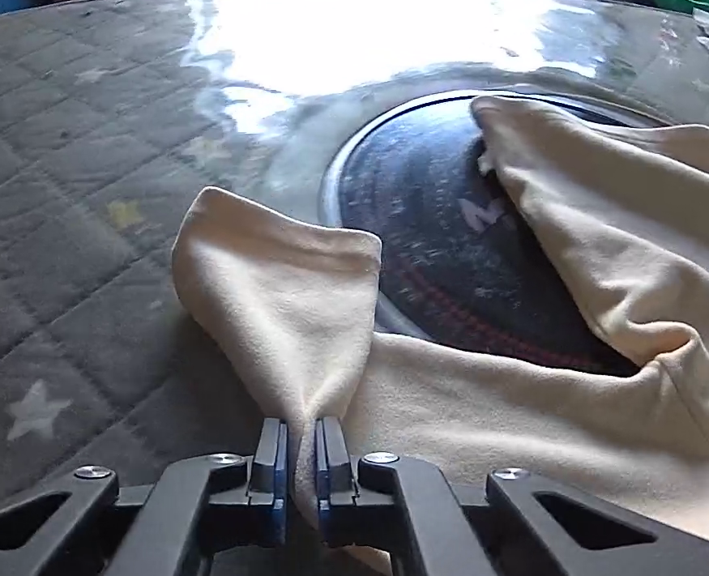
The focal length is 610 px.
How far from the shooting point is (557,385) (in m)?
0.18

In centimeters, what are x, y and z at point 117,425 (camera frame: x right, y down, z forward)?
(-7.7, 4.6, 18.4)

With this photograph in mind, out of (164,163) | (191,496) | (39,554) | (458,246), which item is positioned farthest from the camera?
(164,163)

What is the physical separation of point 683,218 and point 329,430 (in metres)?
0.21

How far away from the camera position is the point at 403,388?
0.599ft

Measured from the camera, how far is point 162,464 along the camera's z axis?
6.92 inches

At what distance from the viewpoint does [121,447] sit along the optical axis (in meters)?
0.18

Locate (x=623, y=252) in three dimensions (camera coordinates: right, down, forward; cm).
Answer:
(10.8, -1.4, 22.6)

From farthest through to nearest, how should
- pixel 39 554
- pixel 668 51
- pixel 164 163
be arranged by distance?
1. pixel 668 51
2. pixel 164 163
3. pixel 39 554

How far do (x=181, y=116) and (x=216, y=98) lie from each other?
0.089ft

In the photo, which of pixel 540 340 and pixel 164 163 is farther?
pixel 164 163

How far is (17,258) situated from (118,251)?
49mm

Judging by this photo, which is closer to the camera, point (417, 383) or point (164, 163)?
point (417, 383)

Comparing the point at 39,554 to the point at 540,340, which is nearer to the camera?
the point at 39,554

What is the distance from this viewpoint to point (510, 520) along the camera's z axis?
82 millimetres

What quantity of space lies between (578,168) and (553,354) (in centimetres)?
10.9

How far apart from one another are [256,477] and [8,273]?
7.26 inches

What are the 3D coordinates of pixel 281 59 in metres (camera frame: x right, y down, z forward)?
(-0.047, -0.152, 0.381)

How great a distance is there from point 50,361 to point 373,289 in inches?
4.73

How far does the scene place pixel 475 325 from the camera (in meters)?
0.21

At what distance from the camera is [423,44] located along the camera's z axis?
0.41 meters

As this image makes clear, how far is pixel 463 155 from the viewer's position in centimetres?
29.6

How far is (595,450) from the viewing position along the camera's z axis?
172mm
